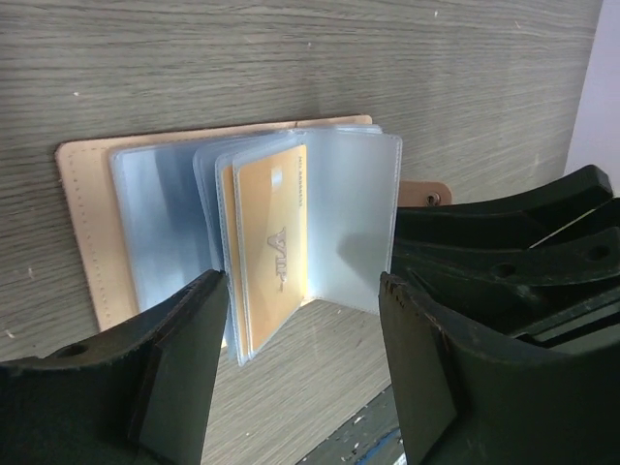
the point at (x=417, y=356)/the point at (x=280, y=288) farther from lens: point at (x=280, y=288)
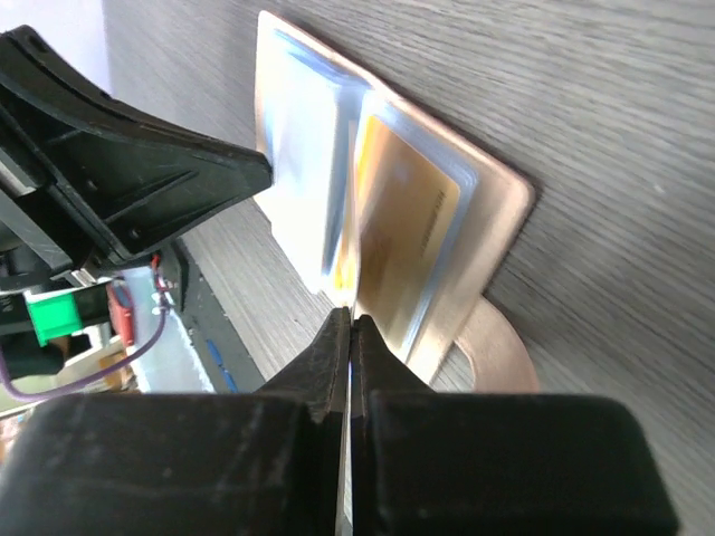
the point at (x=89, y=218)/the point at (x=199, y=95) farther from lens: point at (x=199, y=95)
